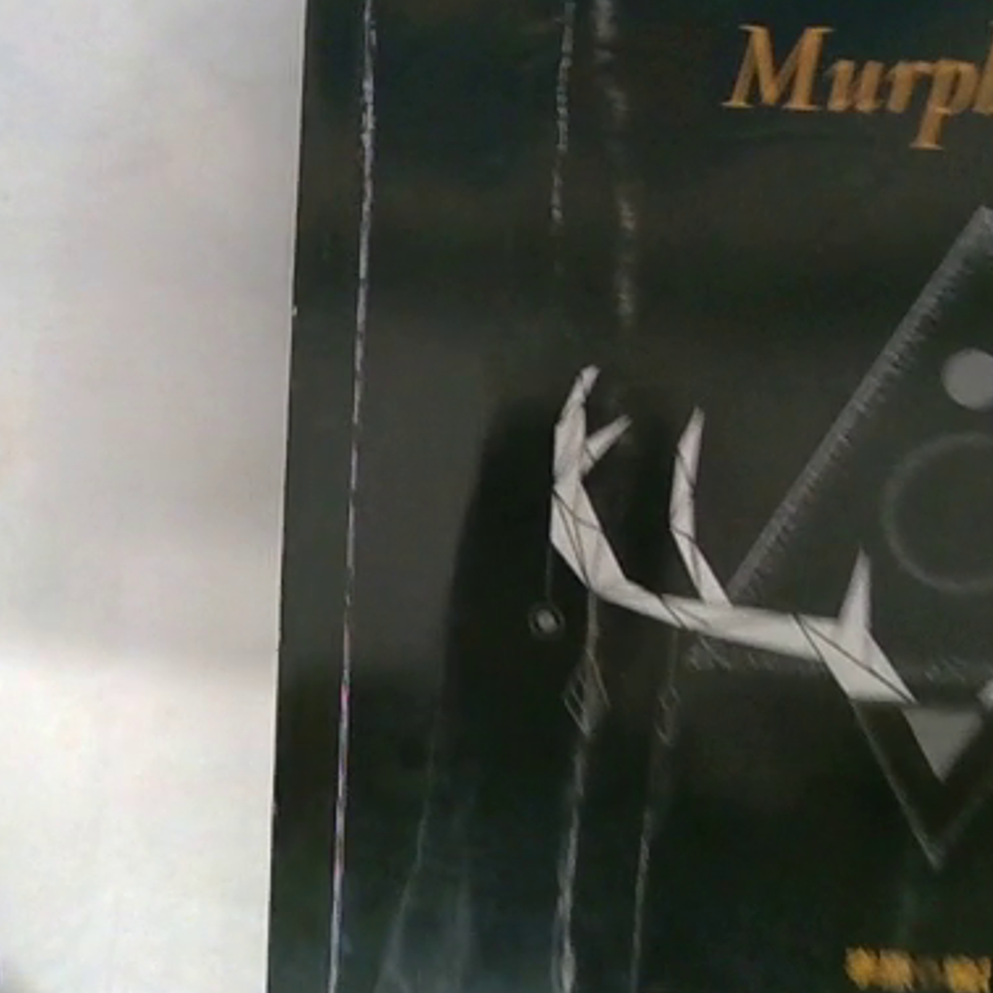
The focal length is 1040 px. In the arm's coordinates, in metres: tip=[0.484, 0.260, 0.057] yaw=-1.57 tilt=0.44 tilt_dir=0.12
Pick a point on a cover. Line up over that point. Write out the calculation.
Cover: pixel (805, 566)
Where the gripper would land: (500, 857)
Gap right in the image ≈ 0.033 m
Gap up in the image ≈ 0.034 m
Image right, in the arm's axes = (cos(yaw), sin(yaw)) = (cos(-1.57), sin(-1.57)) = (0.001, -1.000)
Image up, in the arm's axes = (-sin(yaw), cos(yaw)) = (1.000, 0.001)
Move = gap right × image right + gap up × image up = 0.033 × (0.001, -1.000) + 0.034 × (1.000, 0.001) = (0.034, -0.033) m
Goal = tip + move = (0.484, 0.260) + (0.034, -0.033) = (0.518, 0.227) m
Distance to move = √(0.034² + (-0.033)²) = 0.047 m
Lined up before moving (within 0.02 m)? 0.047 ≥ 0.02, so no
